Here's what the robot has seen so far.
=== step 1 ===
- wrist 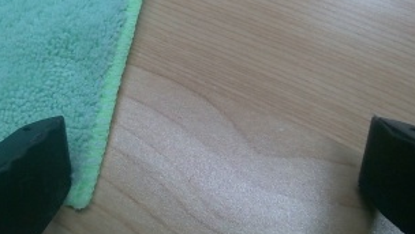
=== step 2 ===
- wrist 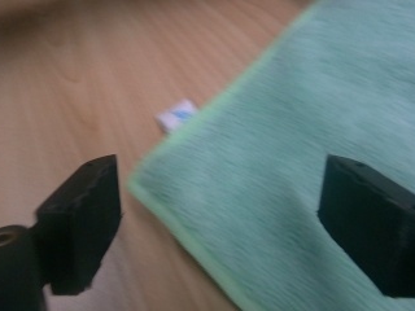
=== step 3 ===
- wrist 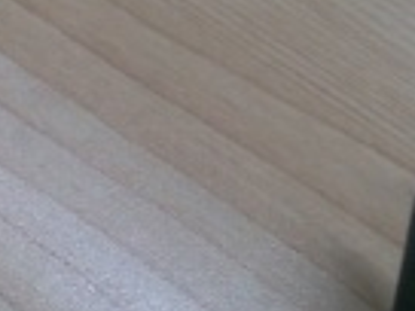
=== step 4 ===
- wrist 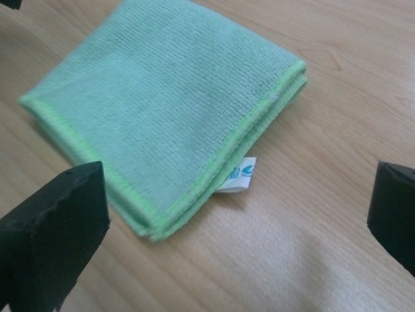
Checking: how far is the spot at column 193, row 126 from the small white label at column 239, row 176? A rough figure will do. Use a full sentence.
distance from the spot at column 193, row 126 to the small white label at column 239, row 176 is roughly 3 centimeters

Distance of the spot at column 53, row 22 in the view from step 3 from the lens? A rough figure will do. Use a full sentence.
The spot at column 53, row 22 in the view from step 3 is at a depth of 12 centimeters.

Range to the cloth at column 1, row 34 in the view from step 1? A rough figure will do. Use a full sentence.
Relative to the camera, the cloth at column 1, row 34 in the view from step 1 sits at a depth of 10 centimeters.

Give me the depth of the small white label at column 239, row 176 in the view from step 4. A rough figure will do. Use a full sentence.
Looking through the camera, the small white label at column 239, row 176 in the view from step 4 is about 14 centimeters away.

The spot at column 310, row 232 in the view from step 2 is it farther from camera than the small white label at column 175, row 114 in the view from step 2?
Nope

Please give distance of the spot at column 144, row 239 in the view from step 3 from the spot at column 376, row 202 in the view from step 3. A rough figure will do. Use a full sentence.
The spot at column 376, row 202 in the view from step 3 lies at a distance from the spot at column 144, row 239 in the view from step 3 of about 4 centimeters.

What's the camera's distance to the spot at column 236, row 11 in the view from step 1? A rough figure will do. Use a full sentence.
The spot at column 236, row 11 in the view from step 1 lies at roughly 13 centimeters from the camera.

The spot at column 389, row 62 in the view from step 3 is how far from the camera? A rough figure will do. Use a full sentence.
The picture puts the spot at column 389, row 62 in the view from step 3 at a depth of 13 centimeters.

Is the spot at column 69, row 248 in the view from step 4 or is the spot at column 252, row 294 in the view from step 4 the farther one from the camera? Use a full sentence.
From the camera's viewpoint, the farther of the spot at column 69, row 248 in the view from step 4 and the spot at column 252, row 294 in the view from step 4 is the spot at column 252, row 294 in the view from step 4.

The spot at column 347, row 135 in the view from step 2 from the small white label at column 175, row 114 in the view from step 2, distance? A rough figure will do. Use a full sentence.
The distance from the spot at column 347, row 135 in the view from step 2 to the small white label at column 175, row 114 in the view from step 2 is 9 centimeters.

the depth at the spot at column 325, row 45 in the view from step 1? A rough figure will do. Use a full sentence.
The spot at column 325, row 45 in the view from step 1 is at a depth of 12 centimeters.

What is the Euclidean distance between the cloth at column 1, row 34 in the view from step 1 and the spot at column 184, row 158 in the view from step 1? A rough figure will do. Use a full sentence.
The cloth at column 1, row 34 in the view from step 1 and the spot at column 184, row 158 in the view from step 1 are 8 centimeters apart.

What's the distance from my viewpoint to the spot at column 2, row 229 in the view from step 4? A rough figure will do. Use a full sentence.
Relative to the camera, the spot at column 2, row 229 in the view from step 4 sits at a depth of 6 centimeters.

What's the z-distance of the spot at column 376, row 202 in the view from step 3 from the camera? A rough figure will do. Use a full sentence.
The distance from the camera to the spot at column 376, row 202 in the view from step 3 is 12 centimeters.

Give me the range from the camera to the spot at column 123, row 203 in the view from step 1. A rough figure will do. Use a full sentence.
The spot at column 123, row 203 in the view from step 1 appears at a camera distance of 9 centimeters.

